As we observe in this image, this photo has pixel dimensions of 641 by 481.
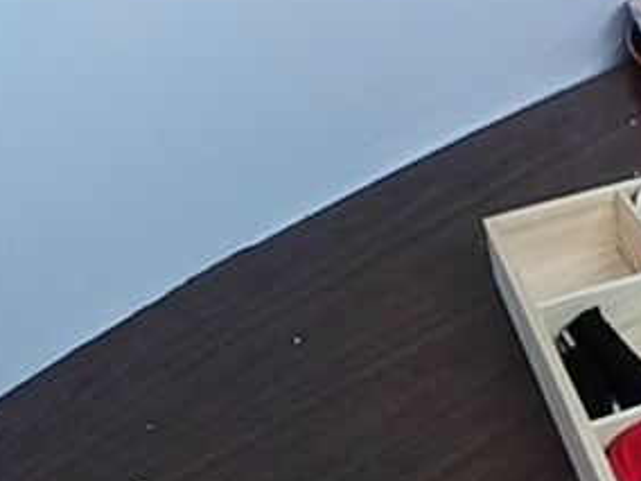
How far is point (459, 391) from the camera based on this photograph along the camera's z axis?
41.3 centimetres

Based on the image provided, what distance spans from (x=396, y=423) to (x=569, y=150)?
0.301 meters

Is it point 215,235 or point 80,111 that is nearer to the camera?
point 80,111

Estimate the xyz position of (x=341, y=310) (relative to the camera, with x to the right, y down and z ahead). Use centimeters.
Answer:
(1.4, 4.7, 51.0)

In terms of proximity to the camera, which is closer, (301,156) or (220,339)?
(220,339)

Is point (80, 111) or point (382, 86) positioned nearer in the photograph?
point (80, 111)

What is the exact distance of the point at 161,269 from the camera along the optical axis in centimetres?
59.8

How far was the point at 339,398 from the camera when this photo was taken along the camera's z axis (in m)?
0.440

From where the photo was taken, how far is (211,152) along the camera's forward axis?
0.586 m

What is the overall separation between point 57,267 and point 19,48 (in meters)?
0.164

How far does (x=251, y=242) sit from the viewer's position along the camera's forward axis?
62.5 centimetres

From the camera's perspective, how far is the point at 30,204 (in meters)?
0.534

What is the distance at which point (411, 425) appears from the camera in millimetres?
405

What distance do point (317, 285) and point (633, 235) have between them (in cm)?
22.3

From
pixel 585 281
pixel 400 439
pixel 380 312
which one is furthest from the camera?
pixel 380 312

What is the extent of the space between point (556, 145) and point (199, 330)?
32.0cm

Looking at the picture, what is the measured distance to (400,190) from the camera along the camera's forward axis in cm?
61.4

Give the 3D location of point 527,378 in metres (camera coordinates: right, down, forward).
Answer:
(0.115, 0.076, 0.407)

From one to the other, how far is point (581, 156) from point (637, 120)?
0.073 meters

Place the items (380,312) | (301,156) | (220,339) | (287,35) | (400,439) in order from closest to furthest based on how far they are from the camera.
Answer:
(400,439)
(380,312)
(220,339)
(287,35)
(301,156)

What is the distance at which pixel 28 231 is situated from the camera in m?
0.541

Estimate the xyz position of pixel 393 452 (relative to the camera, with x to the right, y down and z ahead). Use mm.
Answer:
(38, 113, 393)

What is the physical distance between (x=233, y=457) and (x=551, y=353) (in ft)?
0.642
